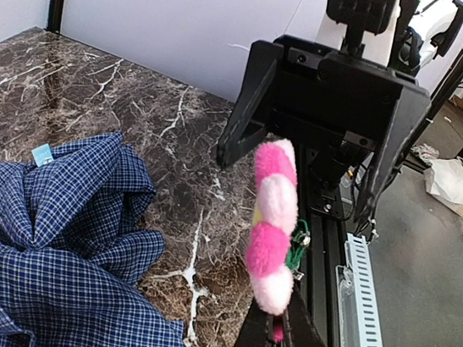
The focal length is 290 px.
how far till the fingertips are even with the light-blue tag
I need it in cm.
13.8

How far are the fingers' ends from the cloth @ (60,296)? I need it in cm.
17.1

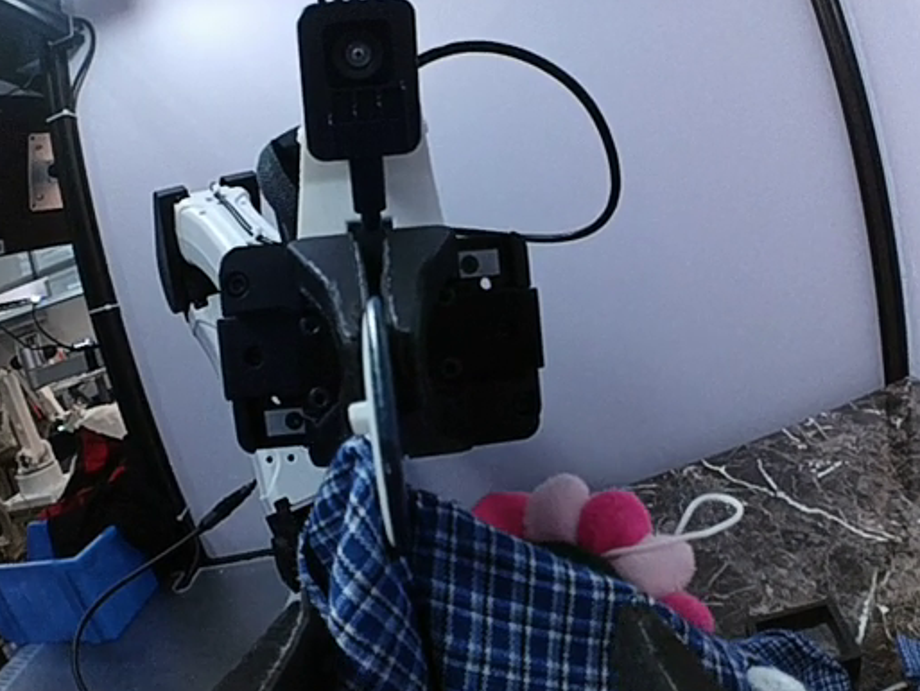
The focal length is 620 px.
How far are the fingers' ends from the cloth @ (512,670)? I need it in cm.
1.0

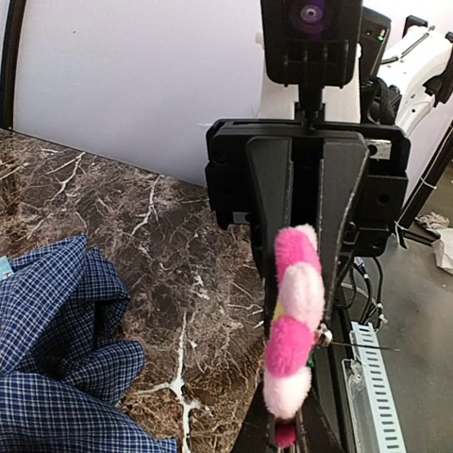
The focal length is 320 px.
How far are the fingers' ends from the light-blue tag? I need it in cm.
26.6

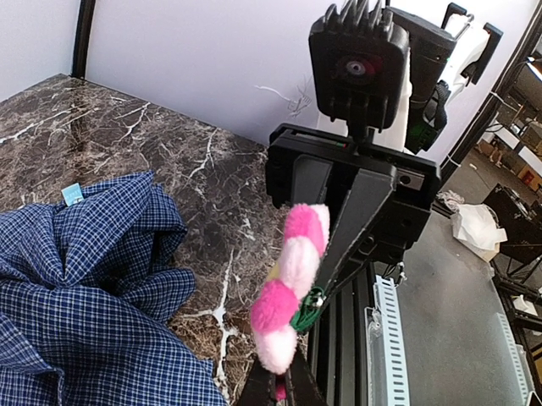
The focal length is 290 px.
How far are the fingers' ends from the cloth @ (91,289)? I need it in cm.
16.1

